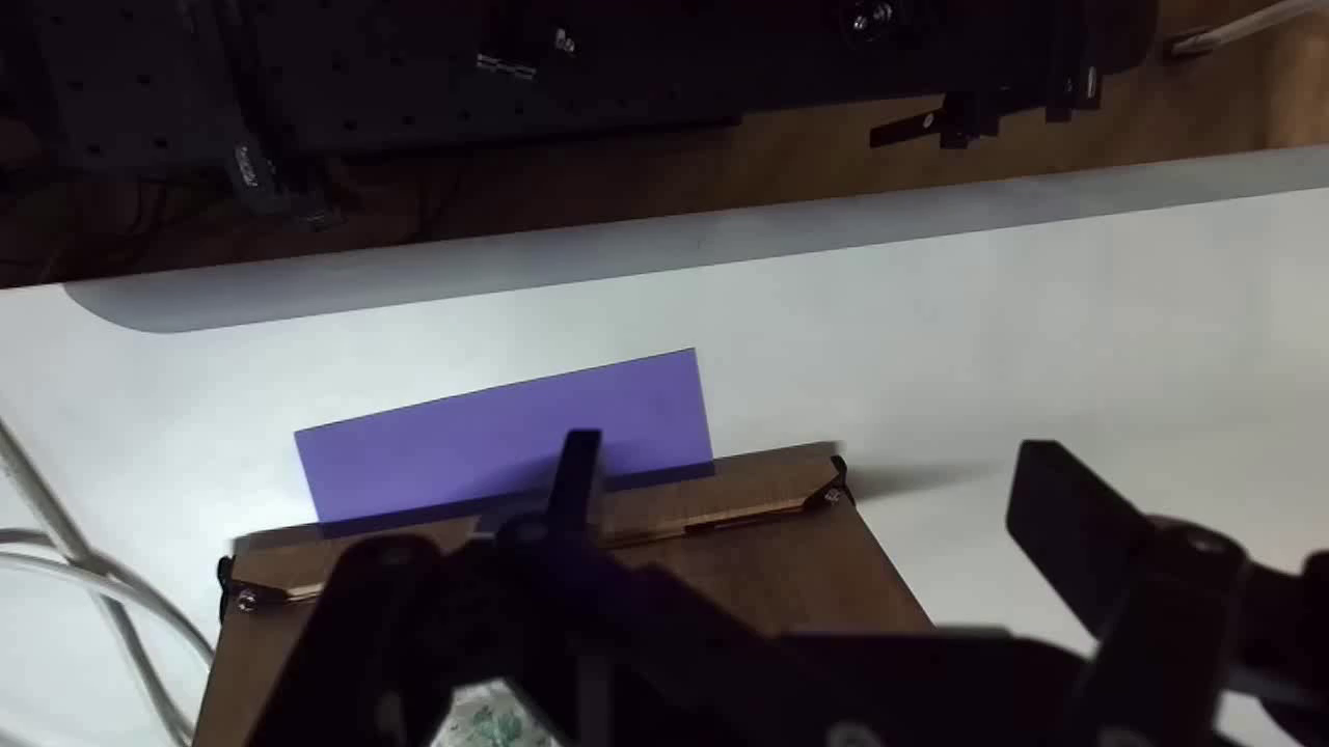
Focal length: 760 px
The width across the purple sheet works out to 71 millimeters.
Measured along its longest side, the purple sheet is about 254 millimeters.
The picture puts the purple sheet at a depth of 485 millimeters.
